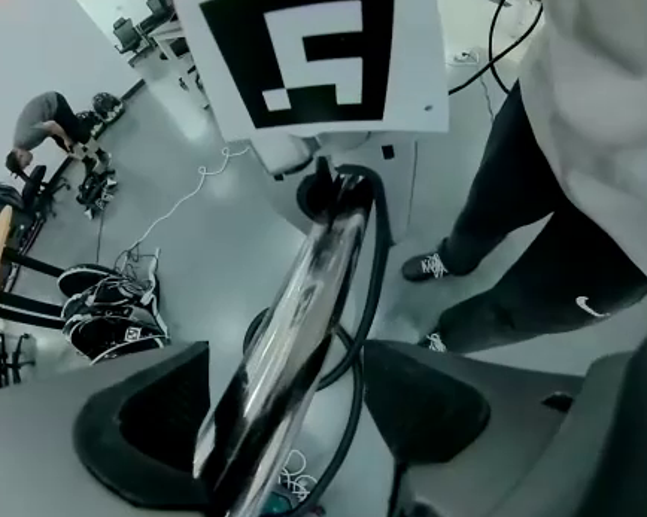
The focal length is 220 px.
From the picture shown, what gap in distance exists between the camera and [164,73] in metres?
2.00

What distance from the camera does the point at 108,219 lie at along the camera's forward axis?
1297 millimetres

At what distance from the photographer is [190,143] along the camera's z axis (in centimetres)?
137.1

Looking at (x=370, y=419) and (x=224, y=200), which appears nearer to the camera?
(x=370, y=419)

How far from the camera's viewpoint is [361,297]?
934mm

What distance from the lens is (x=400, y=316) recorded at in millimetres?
894

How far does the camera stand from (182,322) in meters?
0.99

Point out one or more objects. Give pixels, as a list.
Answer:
- wand (301,335)

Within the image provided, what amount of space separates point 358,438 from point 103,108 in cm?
399.2

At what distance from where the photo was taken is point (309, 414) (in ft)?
2.70

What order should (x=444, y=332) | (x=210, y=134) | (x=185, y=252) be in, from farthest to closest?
1. (x=210, y=134)
2. (x=185, y=252)
3. (x=444, y=332)

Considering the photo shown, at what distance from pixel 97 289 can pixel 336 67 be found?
4.181 ft

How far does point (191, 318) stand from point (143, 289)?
33.9 centimetres

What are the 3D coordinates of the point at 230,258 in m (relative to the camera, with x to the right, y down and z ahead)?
(-0.461, 0.006, 1.056)

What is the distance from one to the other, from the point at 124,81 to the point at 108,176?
1868 millimetres

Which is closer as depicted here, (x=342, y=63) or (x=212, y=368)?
(x=342, y=63)

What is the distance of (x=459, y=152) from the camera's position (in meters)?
1.05

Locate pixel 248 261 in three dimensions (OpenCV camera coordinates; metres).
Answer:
(-0.360, 0.018, 1.040)
